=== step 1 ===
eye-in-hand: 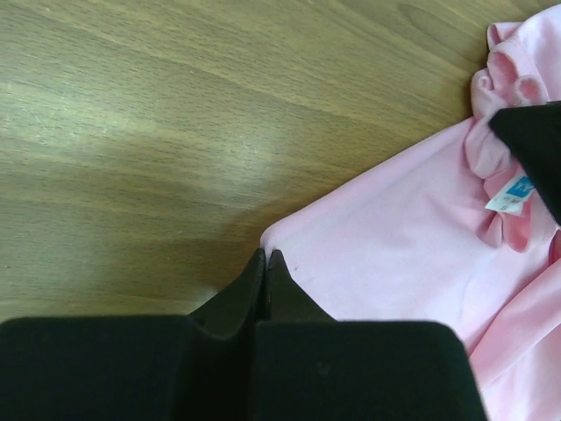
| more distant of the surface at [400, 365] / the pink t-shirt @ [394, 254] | pink t-shirt @ [394, 254] |
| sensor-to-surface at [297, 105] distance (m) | 0.171 |
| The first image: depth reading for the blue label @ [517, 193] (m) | 0.208 |
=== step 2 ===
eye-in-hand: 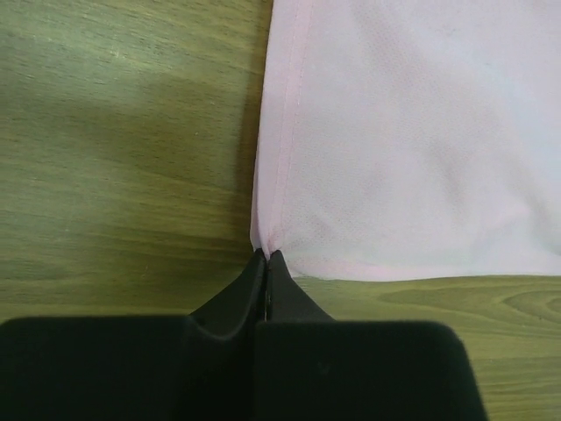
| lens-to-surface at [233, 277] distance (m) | 0.154 |
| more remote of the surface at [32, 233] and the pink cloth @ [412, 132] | pink cloth @ [412, 132] |
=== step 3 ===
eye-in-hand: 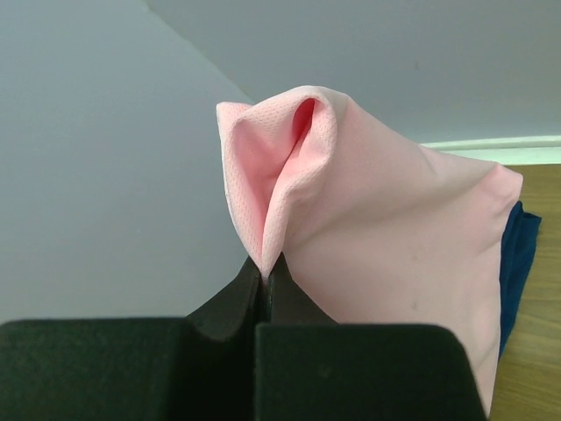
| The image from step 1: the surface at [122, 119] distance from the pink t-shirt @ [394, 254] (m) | 0.162 |
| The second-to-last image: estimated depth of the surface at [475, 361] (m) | 0.229 |
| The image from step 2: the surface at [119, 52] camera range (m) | 0.116 |
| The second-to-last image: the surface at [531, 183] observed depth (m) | 0.185 |
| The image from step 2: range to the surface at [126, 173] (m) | 0.128 |
